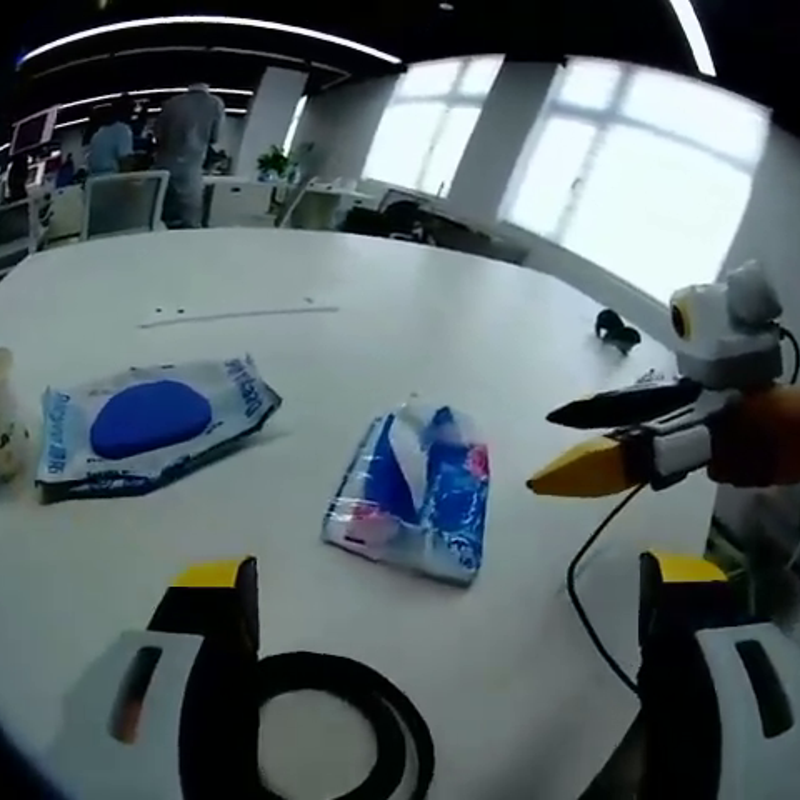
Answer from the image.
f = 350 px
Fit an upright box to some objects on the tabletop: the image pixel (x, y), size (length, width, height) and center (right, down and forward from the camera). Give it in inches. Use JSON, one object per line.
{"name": "blue wet wipes pack", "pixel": [412, 494], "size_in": [5.4, 4.3, 2.0], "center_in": [0.7, 2.1, 9.8]}

